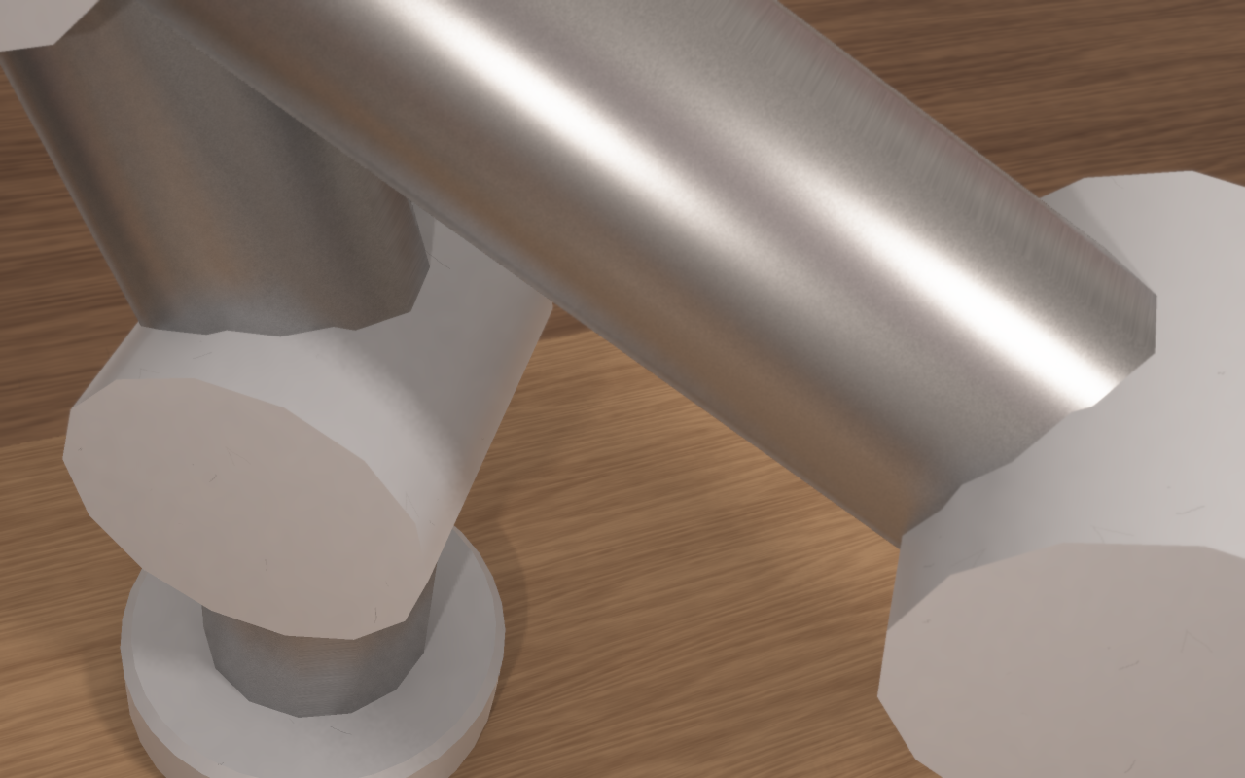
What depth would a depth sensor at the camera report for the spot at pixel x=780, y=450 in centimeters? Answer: 30.5
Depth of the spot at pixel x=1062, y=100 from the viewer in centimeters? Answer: 234.8
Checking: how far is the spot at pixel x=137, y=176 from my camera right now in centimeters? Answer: 33.0
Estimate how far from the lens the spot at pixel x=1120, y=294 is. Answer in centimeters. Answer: 29.4
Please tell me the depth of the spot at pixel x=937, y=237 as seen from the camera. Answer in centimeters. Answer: 28.0
